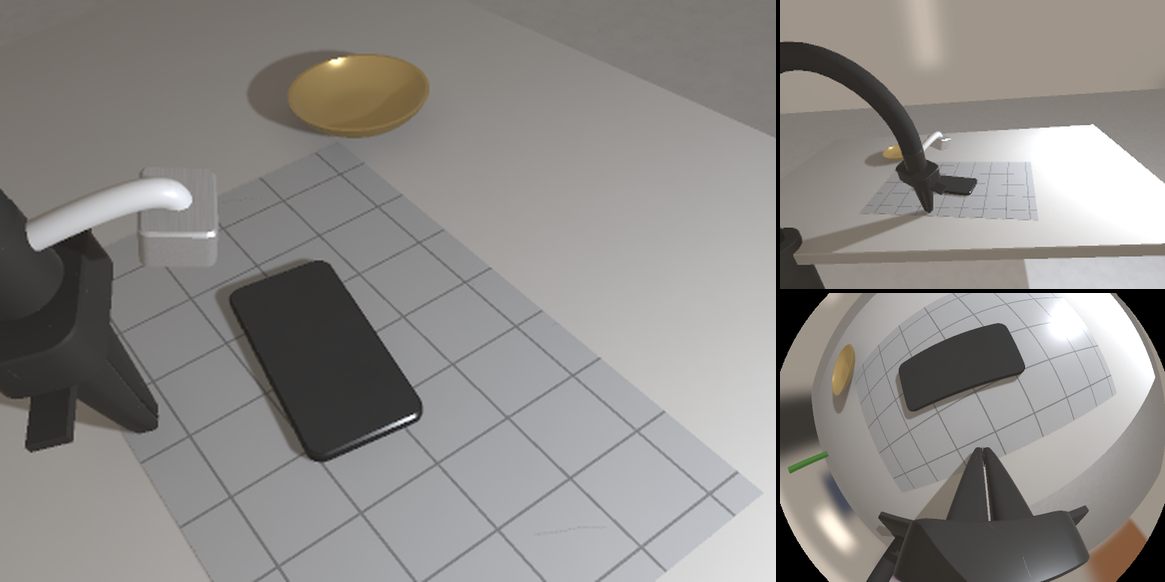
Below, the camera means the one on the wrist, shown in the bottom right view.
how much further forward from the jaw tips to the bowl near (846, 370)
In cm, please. 6.5 cm from the fingertips.
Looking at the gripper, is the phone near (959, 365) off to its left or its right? From what I can see, left.
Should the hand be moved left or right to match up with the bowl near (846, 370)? Left, that's it.
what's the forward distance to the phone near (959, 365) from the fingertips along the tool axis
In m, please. 0.015 m forward.
